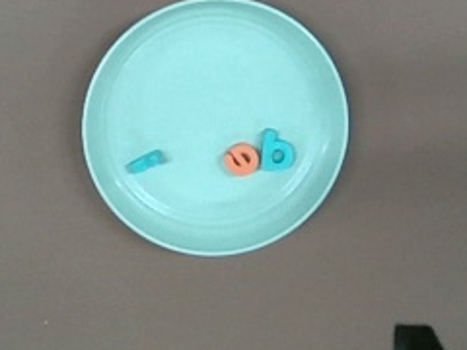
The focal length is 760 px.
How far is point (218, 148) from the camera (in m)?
0.586
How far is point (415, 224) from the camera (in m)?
0.613
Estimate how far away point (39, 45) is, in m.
0.565
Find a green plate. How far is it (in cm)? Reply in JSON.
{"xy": [187, 86], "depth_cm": 57.7}
